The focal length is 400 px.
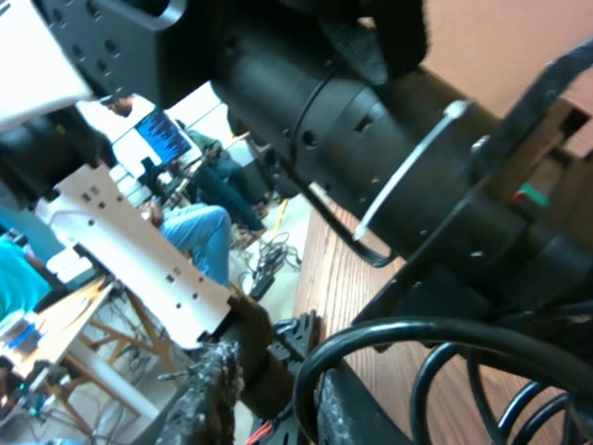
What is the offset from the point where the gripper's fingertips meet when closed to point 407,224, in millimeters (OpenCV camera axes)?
(37, -34, 29)

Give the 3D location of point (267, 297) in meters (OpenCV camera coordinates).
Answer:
(-0.183, 0.469, 2.519)

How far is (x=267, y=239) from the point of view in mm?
3225

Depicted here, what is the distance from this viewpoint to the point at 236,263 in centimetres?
311.7

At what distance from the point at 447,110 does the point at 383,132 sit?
2.0cm

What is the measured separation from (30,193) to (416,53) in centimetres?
32.9

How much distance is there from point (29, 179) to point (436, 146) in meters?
0.33

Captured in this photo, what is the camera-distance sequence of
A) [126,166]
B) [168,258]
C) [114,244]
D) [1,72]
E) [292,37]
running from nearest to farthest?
[292,37], [1,72], [114,244], [168,258], [126,166]

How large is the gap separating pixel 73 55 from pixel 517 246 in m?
0.18

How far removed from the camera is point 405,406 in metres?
0.40

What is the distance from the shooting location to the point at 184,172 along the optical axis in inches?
109.60

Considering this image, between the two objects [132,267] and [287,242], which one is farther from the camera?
[287,242]

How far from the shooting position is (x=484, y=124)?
0.398 feet

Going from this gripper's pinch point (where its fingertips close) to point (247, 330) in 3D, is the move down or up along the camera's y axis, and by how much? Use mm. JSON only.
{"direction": "down", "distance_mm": 75}

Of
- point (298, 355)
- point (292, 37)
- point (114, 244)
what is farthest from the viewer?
point (298, 355)

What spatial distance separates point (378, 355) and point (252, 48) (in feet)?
1.36

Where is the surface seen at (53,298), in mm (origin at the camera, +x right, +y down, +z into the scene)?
(-1163, 364, 1874)

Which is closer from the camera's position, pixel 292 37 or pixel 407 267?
pixel 407 267

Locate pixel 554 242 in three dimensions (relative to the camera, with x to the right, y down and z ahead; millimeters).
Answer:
(55, 4, 87)

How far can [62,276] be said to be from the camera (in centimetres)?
172.8

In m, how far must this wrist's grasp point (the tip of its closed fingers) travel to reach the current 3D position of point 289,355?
0.44

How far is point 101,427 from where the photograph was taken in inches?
84.74

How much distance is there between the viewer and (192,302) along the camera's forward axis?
1.250 feet

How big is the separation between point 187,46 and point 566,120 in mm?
131

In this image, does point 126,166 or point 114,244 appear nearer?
point 114,244

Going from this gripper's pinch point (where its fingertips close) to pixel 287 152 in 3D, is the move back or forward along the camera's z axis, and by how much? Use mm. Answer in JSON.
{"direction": "forward", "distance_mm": 54}

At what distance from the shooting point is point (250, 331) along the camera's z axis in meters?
0.41
